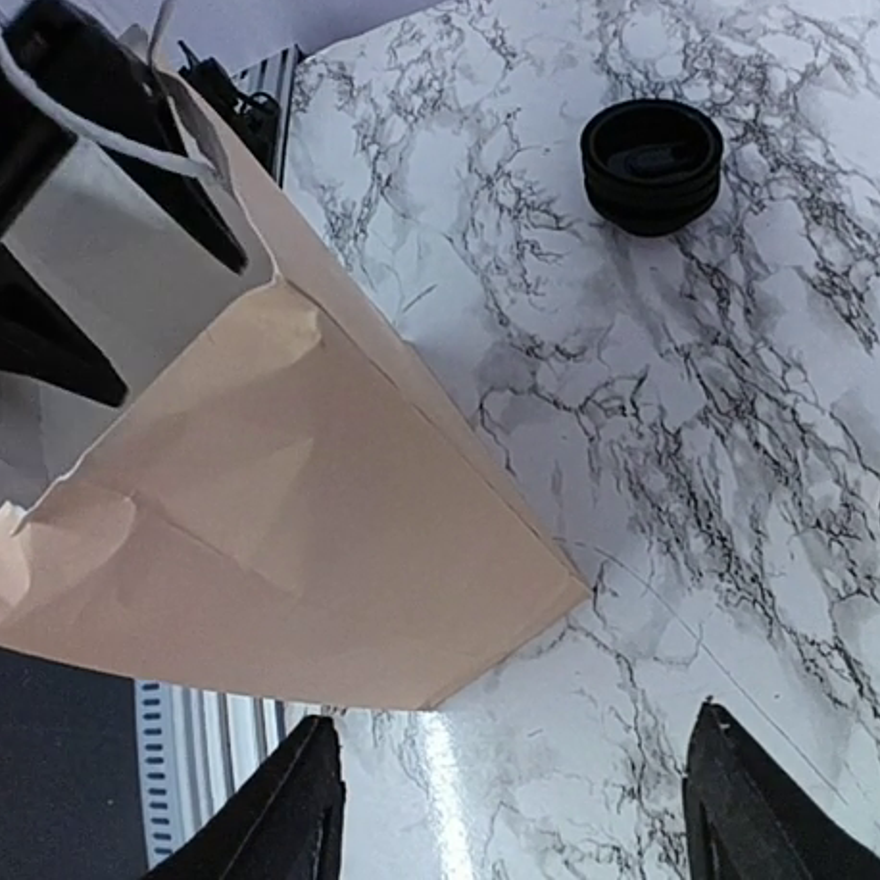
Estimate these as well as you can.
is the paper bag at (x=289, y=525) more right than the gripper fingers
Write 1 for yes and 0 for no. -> 0
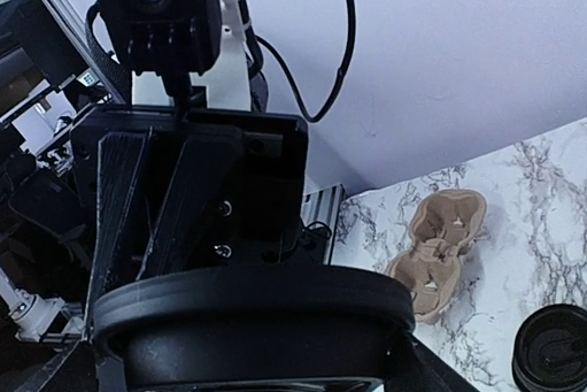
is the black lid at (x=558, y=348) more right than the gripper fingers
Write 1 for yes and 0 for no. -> 1
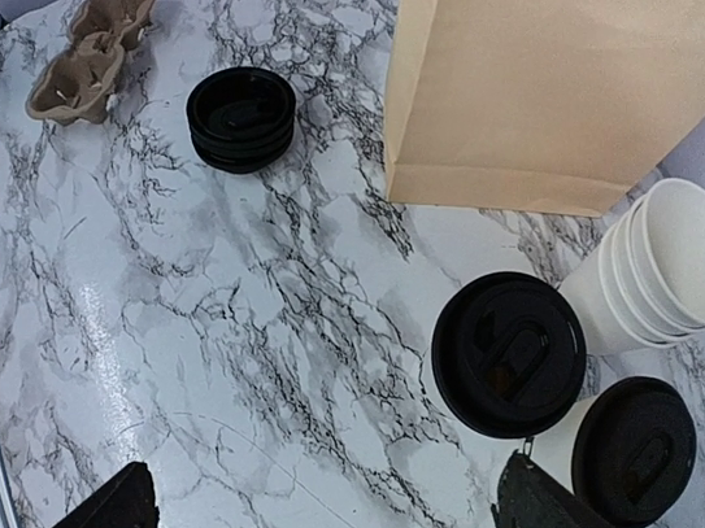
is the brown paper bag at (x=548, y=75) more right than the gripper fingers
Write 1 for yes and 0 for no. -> 1
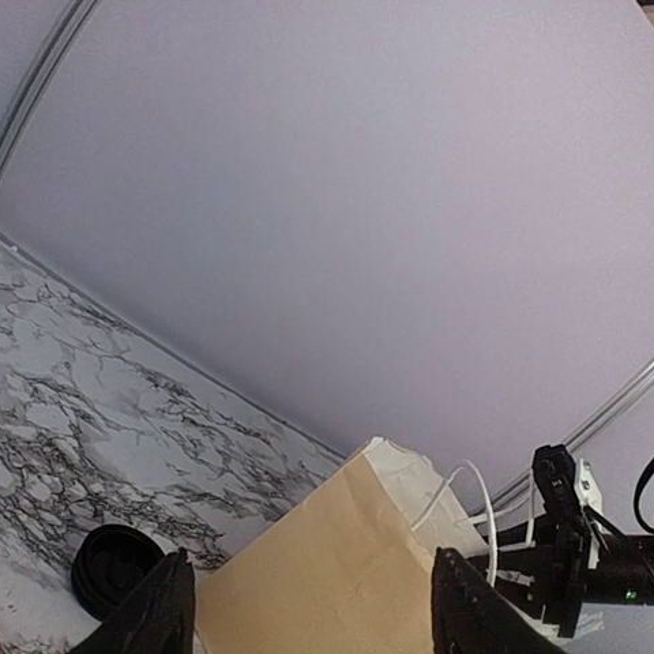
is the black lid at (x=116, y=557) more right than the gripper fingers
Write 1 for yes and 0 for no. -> 0
